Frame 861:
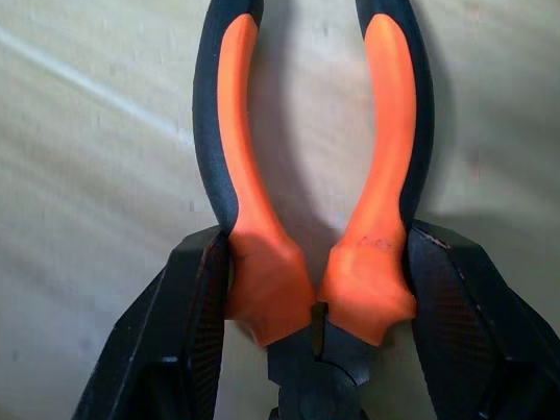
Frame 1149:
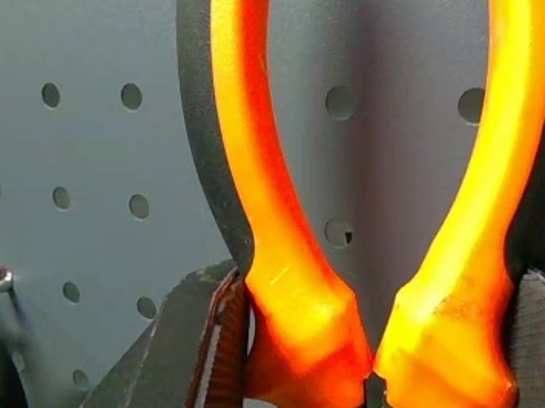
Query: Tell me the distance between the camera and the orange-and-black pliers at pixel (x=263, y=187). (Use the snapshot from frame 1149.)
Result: Approx. 84mm
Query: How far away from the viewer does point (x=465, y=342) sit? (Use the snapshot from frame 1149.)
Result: Approx. 81mm
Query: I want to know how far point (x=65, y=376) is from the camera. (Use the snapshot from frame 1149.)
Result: Approx. 171mm
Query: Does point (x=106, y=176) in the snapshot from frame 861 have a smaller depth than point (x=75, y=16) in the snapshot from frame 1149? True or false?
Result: True
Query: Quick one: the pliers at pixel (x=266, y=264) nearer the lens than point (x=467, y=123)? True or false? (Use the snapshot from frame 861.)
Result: True
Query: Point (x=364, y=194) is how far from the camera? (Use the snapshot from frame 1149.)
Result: Approx. 120mm
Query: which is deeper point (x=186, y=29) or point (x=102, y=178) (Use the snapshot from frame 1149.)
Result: Point (x=102, y=178)
